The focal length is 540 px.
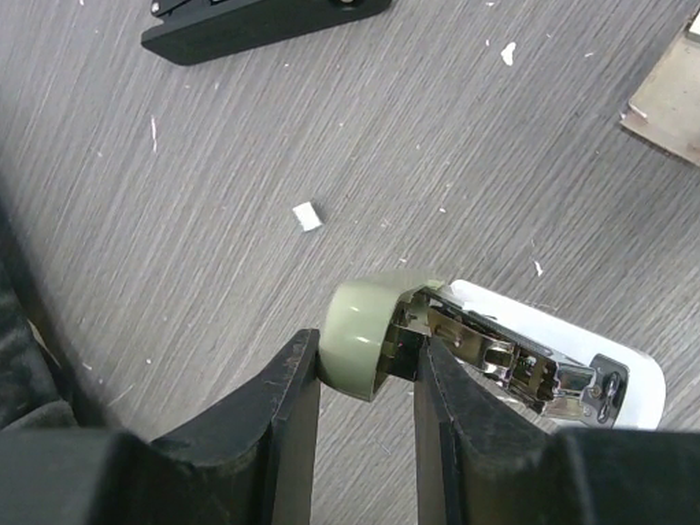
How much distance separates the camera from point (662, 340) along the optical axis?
9.31 inches

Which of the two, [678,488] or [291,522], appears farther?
[291,522]

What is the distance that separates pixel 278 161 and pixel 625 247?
19.8cm

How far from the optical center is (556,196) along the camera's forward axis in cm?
25.6

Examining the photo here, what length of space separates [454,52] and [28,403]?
0.35m

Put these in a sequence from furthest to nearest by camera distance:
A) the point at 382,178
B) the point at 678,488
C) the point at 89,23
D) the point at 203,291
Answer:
the point at 89,23
the point at 203,291
the point at 382,178
the point at 678,488

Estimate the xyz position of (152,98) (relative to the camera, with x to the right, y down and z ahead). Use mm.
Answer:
(-135, -112, 376)

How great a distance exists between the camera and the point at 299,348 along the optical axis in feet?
0.41

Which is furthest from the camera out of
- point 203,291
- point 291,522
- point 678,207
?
point 203,291

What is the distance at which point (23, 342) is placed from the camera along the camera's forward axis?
39.0 centimetres

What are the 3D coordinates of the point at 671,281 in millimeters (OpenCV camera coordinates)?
(144, 8, 234)

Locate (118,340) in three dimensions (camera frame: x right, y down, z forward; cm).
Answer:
(-17.1, 5.8, 40.2)

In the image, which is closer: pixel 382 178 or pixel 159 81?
pixel 382 178

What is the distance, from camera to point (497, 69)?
0.27 meters

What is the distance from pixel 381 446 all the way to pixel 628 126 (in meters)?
0.21

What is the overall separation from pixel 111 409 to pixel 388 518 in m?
0.23

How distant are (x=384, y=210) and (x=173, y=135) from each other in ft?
0.54

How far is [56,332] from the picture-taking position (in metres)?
0.43

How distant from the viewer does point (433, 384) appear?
102 millimetres

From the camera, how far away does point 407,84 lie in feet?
0.95

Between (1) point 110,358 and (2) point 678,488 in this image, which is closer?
(2) point 678,488

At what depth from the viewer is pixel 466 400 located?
0.306 feet

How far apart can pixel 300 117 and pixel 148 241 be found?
0.480 feet
